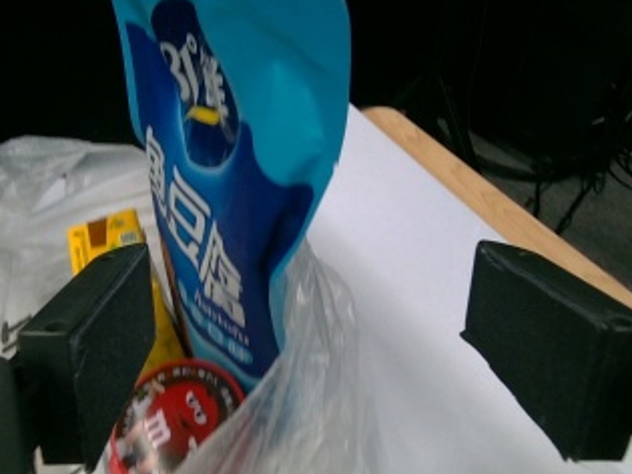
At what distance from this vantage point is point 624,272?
127.6 centimetres

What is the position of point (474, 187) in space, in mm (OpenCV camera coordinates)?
(162, -51, 470)

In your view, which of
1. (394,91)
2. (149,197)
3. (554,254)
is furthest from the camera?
(394,91)

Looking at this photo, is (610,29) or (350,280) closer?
(350,280)

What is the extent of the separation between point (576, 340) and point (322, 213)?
13.54 inches

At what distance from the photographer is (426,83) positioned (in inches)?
55.76

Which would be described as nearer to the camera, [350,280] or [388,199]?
[350,280]

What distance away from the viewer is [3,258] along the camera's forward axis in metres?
0.298

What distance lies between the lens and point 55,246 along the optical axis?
0.982ft

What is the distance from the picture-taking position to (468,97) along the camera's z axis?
55.92 inches

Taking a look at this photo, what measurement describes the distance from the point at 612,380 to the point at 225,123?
0.123 meters

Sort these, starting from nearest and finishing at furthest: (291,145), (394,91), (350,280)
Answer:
(291,145)
(350,280)
(394,91)

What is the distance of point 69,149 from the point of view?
0.884ft

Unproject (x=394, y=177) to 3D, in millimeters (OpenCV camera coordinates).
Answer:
(78, -60, 453)

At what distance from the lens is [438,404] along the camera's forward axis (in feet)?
0.953

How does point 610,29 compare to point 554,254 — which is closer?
point 554,254

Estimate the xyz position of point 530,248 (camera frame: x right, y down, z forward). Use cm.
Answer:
(18.8, 1.0, 40.5)

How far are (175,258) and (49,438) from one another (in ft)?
0.516

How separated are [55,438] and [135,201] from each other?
0.244 meters

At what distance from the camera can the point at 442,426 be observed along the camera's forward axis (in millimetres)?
281

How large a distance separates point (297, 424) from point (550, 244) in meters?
0.339

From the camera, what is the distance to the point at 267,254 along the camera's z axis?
0.460ft

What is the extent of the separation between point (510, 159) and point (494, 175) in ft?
0.394
